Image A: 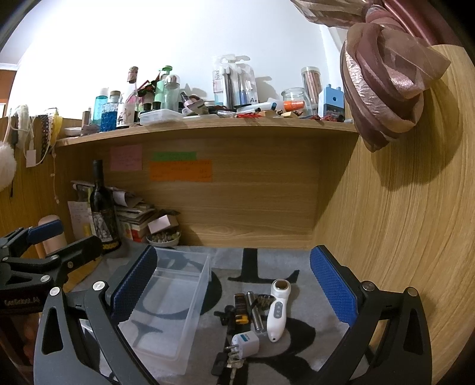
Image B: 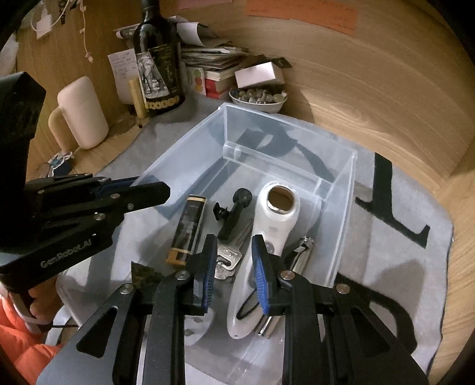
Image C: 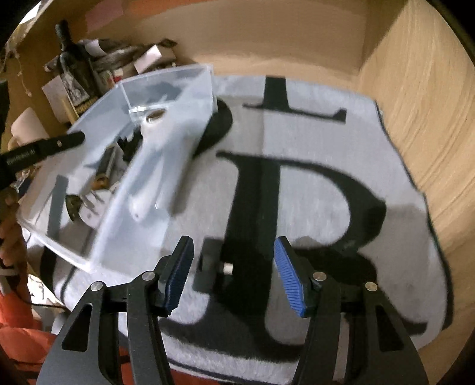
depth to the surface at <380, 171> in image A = 21.6 cm
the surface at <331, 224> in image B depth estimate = 14.1 cm
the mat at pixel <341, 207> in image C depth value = 15.2 cm
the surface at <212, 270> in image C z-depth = 13.1 cm
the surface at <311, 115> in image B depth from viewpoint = 32.8 cm
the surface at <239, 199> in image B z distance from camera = 18.8 cm
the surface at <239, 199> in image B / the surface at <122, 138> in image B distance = 28.9 cm
